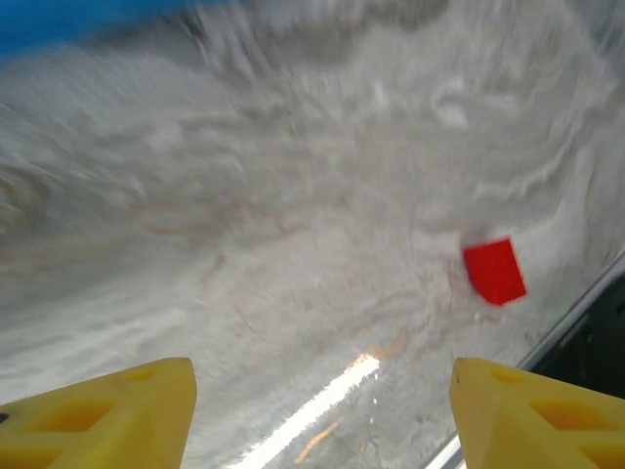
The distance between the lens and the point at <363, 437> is 25.9 cm.
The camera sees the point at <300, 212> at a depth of 27.2 cm.
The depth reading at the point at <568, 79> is 39.0 cm.
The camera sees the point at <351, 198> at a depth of 28.6 cm.
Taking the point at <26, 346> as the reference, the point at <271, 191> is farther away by 6.0 cm.
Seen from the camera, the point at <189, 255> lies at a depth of 24.3 cm.
